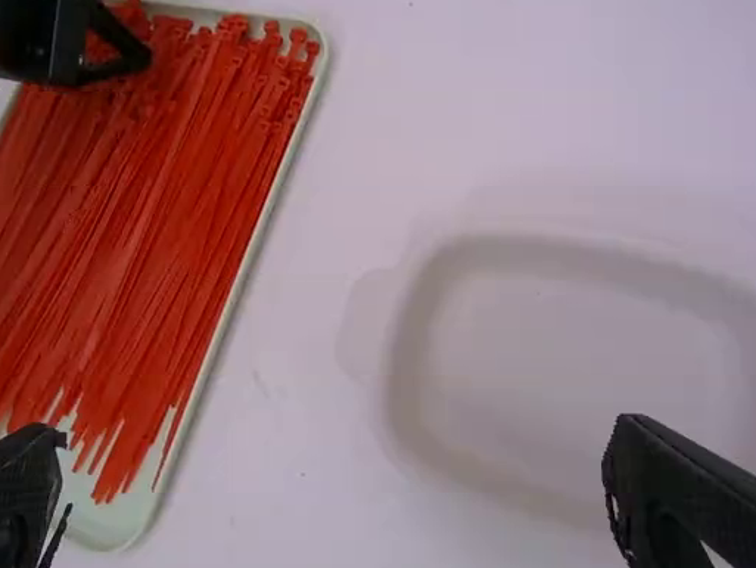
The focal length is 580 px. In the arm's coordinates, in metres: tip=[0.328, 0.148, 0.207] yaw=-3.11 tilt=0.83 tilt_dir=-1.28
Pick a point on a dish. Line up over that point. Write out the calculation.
Dish: at (566, 250)
Spot straight below the gripper: (459, 448)
Gap right in the image ≈ 0.066 m
Gap up in the image ≈ 0.098 m
Image right, in the arm's axes = (cos(yaw), sin(yaw)) = (cos(-3.11), sin(-3.11)) = (-1.000, -0.032)
Image up, in the arm's axes = (-sin(yaw), cos(yaw)) = (0.032, -1.000)
Move = gap right × image right + gap up × image up = 0.066 × (-1.000, -0.032) + 0.098 × (0.032, -1.000) = (-0.063, -0.100) m
Goal = tip + move = (0.328, 0.148) + (-0.063, -0.100) = (0.265, 0.048) m
Length of the move = √((-0.063)² + (-0.100)²) = 0.118 m
Lined up already (within 0.02 m)? 0.118 ≥ 0.02, so no
